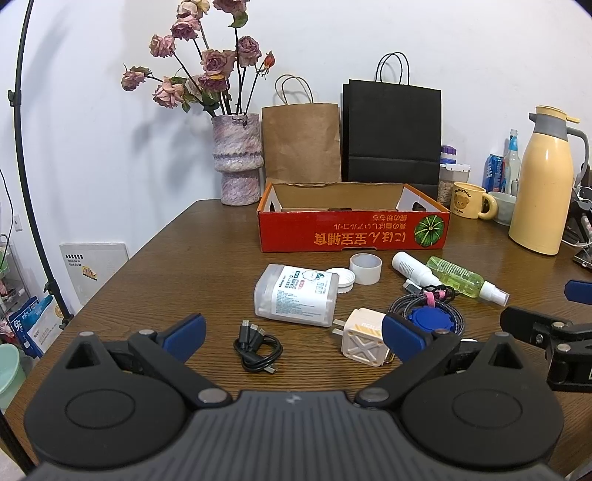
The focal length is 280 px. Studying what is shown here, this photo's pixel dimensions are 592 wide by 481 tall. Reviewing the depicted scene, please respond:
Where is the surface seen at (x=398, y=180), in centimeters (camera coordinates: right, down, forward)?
(27.2, -17.4, 67.1)

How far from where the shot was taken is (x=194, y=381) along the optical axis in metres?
0.064

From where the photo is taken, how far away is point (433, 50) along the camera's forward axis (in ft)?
1.970

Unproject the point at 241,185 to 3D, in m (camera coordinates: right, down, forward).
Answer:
(-0.137, -0.160, 0.701)

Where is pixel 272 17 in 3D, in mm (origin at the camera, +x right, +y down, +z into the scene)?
(-64, -659, 588)

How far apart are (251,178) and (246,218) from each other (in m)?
0.143

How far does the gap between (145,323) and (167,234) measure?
302 millimetres

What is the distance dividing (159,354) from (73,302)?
147.5 centimetres

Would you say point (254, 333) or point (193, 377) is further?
point (254, 333)

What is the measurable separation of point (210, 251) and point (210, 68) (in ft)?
1.298

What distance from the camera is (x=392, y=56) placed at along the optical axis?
0.627 m

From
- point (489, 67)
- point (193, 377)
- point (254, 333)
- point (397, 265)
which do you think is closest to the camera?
point (193, 377)

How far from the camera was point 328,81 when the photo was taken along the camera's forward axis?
2.210ft

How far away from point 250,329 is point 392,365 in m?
0.143

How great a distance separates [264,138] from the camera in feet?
2.342

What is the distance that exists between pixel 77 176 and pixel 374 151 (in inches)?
41.22

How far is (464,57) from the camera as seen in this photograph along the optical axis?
0.594m

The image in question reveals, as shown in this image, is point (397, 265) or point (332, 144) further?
point (332, 144)

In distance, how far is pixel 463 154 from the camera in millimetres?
735

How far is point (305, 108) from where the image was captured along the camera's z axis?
26.05 inches

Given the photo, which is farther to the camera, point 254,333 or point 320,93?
point 320,93

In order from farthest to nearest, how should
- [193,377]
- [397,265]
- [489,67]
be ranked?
[489,67] → [397,265] → [193,377]

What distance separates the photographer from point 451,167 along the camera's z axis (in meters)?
0.645
